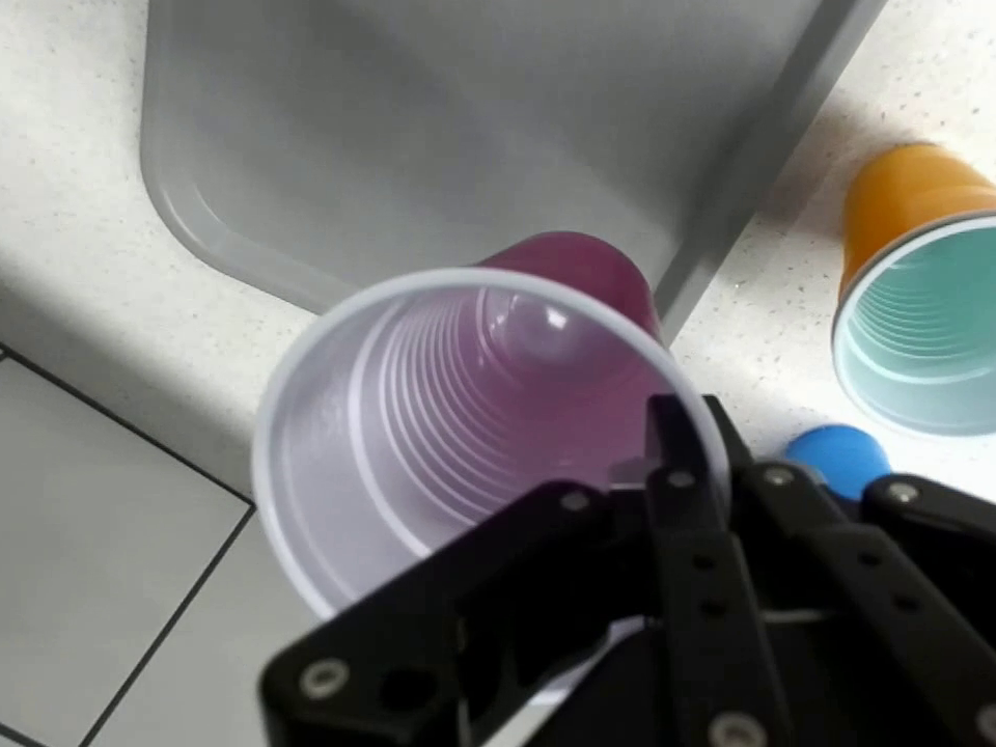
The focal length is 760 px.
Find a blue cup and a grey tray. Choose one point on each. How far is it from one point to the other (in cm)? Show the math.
Blue cup: pixel (837, 459), depth ≈ 41.4 cm
Grey tray: pixel (459, 136), depth ≈ 38.4 cm
Difference in the image plane ≈ 26.2 cm
Depth difference = 41.4 - 38.4 = 3.0 cm
Straight-line distance = √(difference in the image plane² + depth difference²) = √(26.2² + 3.0²) = 26.4 cm
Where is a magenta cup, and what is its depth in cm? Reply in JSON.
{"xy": [490, 415], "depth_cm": 23.1}
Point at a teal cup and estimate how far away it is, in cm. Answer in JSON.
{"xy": [988, 322], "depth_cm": 31.7}
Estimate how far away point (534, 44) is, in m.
0.352
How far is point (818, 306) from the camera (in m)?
0.392
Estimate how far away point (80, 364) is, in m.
0.536
